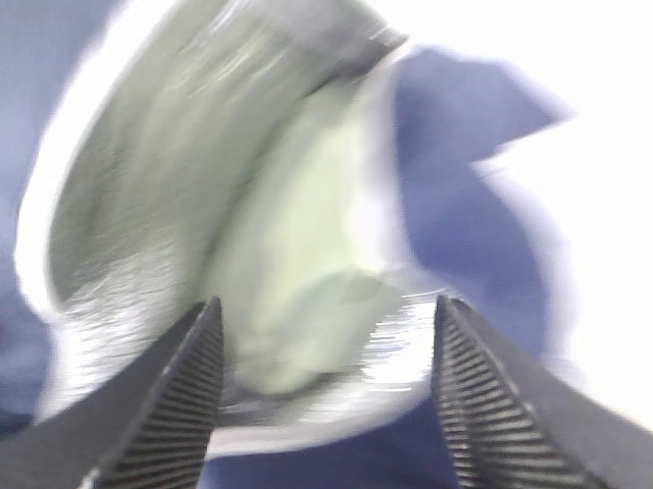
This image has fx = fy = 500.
**I'm wondering how far point (x=556, y=401) is from point (x=603, y=133). I need it in centimeters.**
Roughly 16.0 centimeters

**hey which is further back, point (x=556, y=401) or point (x=603, y=133)**
Point (x=603, y=133)

**Depth of point (x=632, y=107) from the viewer? I need it in centimeters.**
Roughly 19.5 centimeters

**farther from camera: point (x=557, y=66) or point (x=549, y=396)?**
Point (x=557, y=66)

